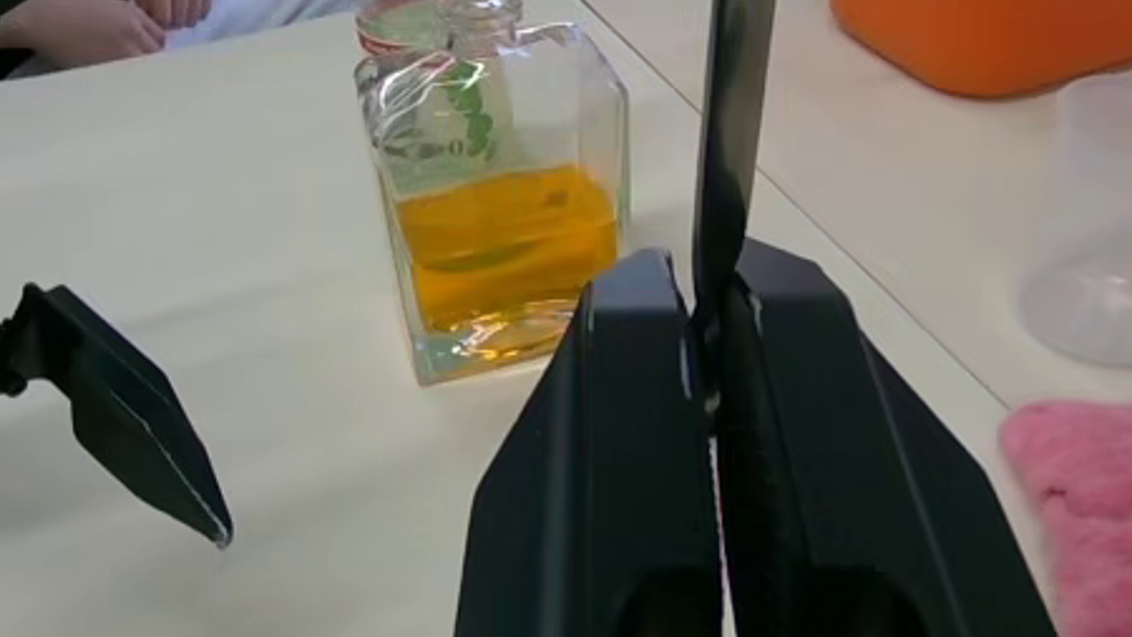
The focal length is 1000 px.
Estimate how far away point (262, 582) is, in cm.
30.8
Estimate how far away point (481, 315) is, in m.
0.375
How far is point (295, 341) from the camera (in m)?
0.401
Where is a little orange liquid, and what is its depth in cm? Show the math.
Position in the image: (506, 248)
Edge pixels: (416, 287), (618, 243)
Apparent span = √((618 - 416)² + (287 - 243)²) = 207 px
Physical span ≈ 7.6 cm
Distance from the camera = focal length · physical span / apparent span = 1000 · 7.6 / 207 = 36.7 cm
